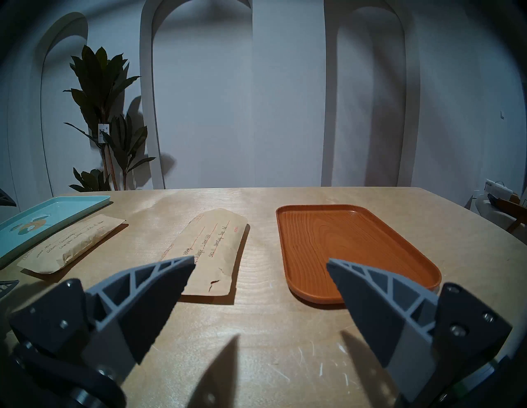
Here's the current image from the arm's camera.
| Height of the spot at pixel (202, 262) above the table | 20 mm |
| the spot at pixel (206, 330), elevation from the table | 0 mm |
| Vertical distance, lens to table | 147 mm |
